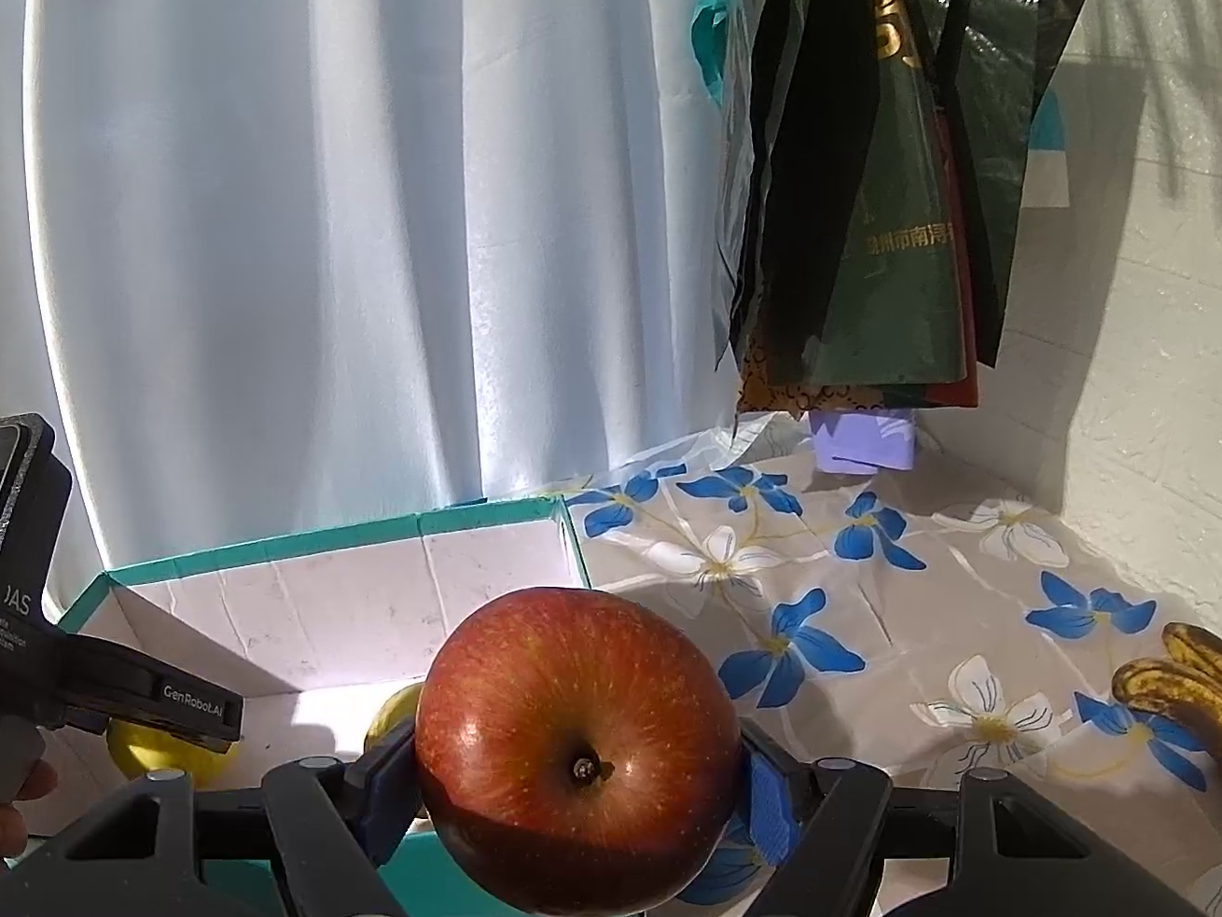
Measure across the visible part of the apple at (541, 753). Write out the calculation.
Actual span ≈ 5.5 cm
Edge pixels: (416, 753), (740, 753)
Span in the image = 740 − 416 = 324 px
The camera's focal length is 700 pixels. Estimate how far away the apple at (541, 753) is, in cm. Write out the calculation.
Depth = focal length × actual span / span in the image = 700 × 5.5 / 324 = 11.9 cm
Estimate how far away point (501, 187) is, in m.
0.48
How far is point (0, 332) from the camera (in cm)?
37.4
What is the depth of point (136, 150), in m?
0.36
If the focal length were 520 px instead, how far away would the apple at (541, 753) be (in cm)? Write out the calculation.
Depth = focal length × actual span / span in the image = 520 × 5.5 / 324 = 8.8 cm
